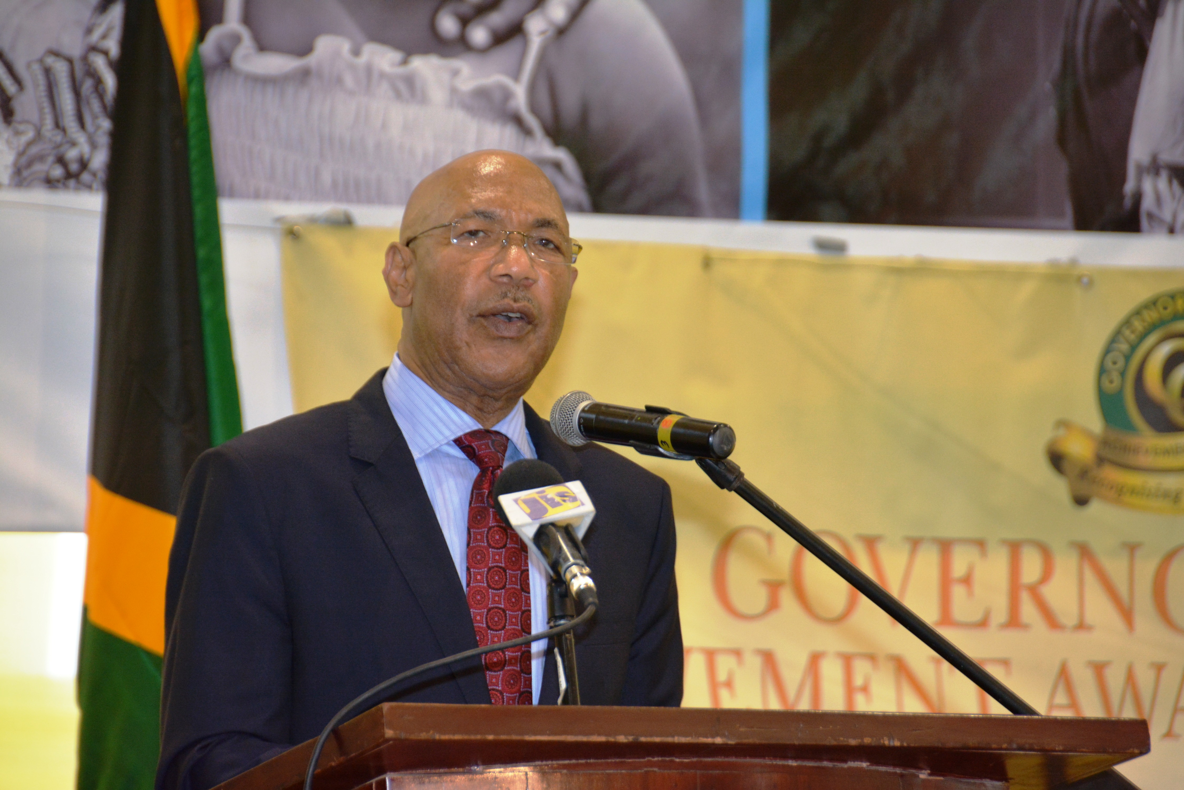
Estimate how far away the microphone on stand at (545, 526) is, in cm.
440.5
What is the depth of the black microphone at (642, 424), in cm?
451.0
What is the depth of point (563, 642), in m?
4.389
